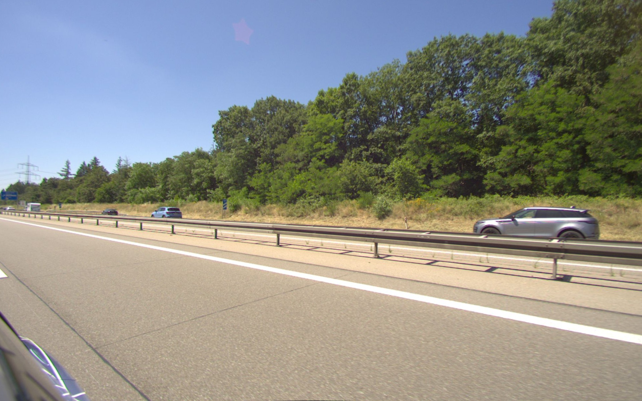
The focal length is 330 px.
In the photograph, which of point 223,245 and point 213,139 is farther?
point 213,139

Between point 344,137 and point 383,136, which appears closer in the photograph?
point 383,136

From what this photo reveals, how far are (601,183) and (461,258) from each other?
26.3 m

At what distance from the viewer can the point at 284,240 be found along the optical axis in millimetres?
14067

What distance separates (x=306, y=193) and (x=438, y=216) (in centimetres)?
1727

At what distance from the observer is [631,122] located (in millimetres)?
26084

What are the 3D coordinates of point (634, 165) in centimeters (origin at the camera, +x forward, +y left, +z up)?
(2896, -2762, 286)

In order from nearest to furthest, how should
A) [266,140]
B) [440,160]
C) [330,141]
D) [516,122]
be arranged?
[516,122] → [440,160] → [330,141] → [266,140]

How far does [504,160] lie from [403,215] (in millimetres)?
14745

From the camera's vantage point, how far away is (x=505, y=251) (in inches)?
261

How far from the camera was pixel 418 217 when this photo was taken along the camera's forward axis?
29729 millimetres

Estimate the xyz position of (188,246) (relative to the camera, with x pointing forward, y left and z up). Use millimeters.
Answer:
(11707, 4483, -1594)

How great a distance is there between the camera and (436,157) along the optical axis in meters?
41.0

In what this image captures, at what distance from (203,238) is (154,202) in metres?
72.3

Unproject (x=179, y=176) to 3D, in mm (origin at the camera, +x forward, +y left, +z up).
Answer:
(79643, 32718, 5267)

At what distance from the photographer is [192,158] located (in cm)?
7845

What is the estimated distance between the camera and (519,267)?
7.38 metres

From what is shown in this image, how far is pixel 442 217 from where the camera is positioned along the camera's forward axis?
2839 centimetres

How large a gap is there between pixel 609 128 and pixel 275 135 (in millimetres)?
43900

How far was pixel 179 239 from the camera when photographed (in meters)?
14.3

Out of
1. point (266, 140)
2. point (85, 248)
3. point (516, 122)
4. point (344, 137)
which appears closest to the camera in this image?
point (85, 248)

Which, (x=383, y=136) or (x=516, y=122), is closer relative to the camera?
(x=516, y=122)

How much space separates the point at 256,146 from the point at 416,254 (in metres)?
55.0
